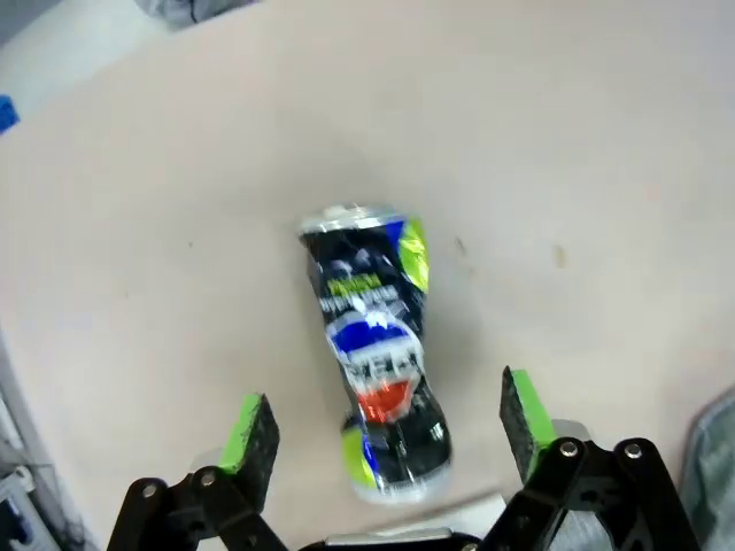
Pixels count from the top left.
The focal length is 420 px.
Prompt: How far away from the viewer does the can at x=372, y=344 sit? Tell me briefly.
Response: The camera is 17.3 cm from the can at x=372, y=344.

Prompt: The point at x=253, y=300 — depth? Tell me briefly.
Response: I'd say 21.8 cm.

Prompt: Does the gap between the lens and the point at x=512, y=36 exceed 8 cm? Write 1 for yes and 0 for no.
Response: 1

